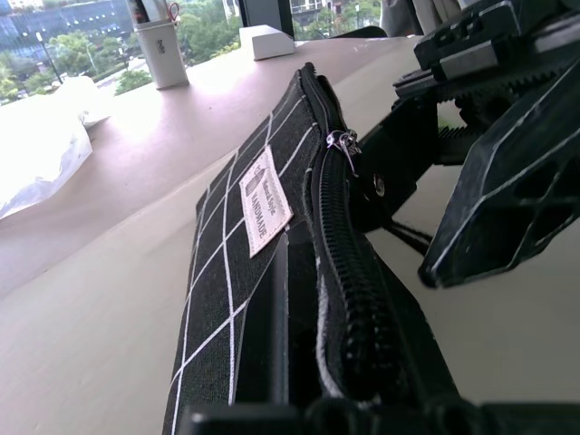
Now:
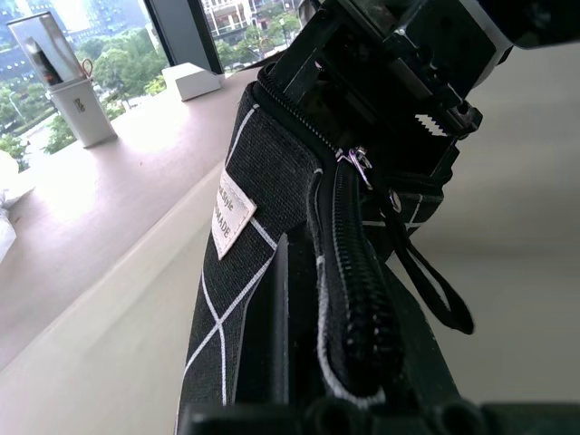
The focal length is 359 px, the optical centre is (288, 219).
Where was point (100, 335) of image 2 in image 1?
[161, 240]
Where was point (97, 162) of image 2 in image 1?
[168, 102]
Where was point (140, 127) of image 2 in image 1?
[211, 78]
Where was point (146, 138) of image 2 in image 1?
[216, 88]
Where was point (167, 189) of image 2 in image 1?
[234, 132]
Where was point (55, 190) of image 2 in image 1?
[128, 121]
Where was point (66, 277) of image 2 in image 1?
[133, 191]
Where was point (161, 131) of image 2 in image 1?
[232, 84]
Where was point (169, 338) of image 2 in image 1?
hidden
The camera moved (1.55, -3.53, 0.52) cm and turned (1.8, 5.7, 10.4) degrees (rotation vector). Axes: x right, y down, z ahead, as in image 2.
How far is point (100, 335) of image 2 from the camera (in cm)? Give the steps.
Match in image 1: (161, 240)
Lens distortion: small
With the camera's turn undone = (161, 240) rotated by (-1.8, -5.7, -10.4) degrees = (126, 279)
Shift in y = 279 - 335 = -56 px
Pixels from centre = 279 - 219 = 60 px
Depth = (focal length * move down - pixels from centre * move ahead) / shift = (359 * (-3.53) - 60 * 0.52) / (-56) = (-1267.27 - 31.2) / (-56) = -1298.47 / (-56) = 23.2 cm
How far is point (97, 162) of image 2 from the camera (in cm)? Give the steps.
Match in image 1: (168, 102)
Lens distortion: small
With the camera's turn undone = (168, 102) rotated by (-1.8, -5.7, -10.4) degrees = (109, 137)
Shift in y = 137 - 162 = -25 px
Pixels from centre = 137 - 219 = -82 px
Depth = (focal length * move down - pixels from centre * move ahead) / shift = (359 * (-3.53) - (-82) * 0.52) / (-25) = (-1267.27 - (-42.64)) / (-25) = -1224.63 / (-25) = 49.0 cm
